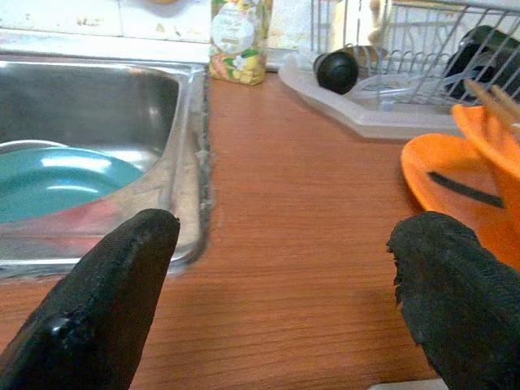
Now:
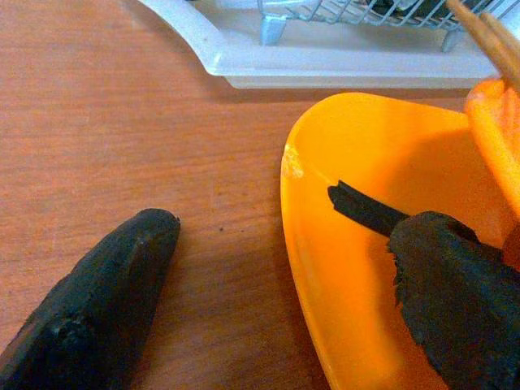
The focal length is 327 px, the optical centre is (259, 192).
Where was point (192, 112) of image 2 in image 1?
[346, 145]
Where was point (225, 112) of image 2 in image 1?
[364, 146]
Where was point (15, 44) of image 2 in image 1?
[251, 118]
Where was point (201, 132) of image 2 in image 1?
[353, 152]
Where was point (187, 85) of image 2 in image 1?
[339, 134]
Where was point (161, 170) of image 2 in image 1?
[338, 164]
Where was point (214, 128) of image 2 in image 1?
[359, 151]
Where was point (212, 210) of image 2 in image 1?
[367, 179]
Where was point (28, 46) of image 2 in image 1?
[257, 119]
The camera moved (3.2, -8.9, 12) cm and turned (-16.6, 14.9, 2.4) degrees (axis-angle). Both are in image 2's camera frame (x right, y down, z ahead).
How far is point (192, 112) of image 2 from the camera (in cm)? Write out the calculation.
In image 1: (346, 145)
Lens distortion: small
Without the rotation = (346, 145) rotated by (16.6, -14.9, -2.4) degrees = (258, 42)
Parallax in y = 42 − 112 = -70 px
Pixels from centre = 42 − 192 = -150 px
Depth = (focal length × move down − pixels from centre × move ahead) / parallax = (327 × (-8.9) − (-150) × 12) / (-70) = (-2910.3 − (-1800)) / (-70) = -1110.3 / (-70) = 15.9 cm
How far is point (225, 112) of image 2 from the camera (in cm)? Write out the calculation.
In image 1: (364, 146)
Lens distortion: small
Without the rotation = (364, 146) rotated by (16.6, -14.9, -2.4) degrees = (276, 44)
Parallax in y = 44 − 112 = -68 px
Pixels from centre = 44 − 192 = -148 px
Depth = (focal length × move down − pixels from centre × move ahead) / parallax = (327 × (-8.9) − (-148) × 12) / (-68) = (-2910.3 − (-1776)) / (-68) = -1134.3 / (-68) = 16.7 cm
